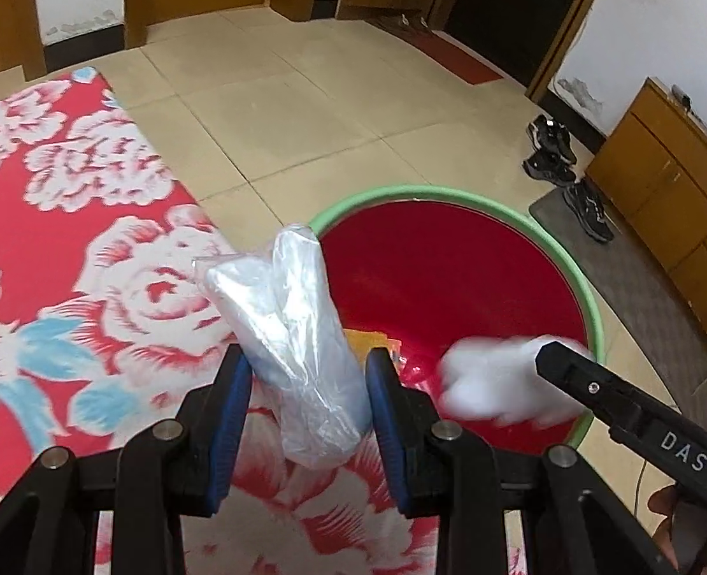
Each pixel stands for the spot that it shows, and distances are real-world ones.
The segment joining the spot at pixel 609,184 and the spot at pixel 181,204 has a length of 1.723 metres.
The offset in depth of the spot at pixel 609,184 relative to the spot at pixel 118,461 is 1.312 metres.
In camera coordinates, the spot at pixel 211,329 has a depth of 0.168 metres.
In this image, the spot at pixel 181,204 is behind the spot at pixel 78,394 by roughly 0.068 metres.
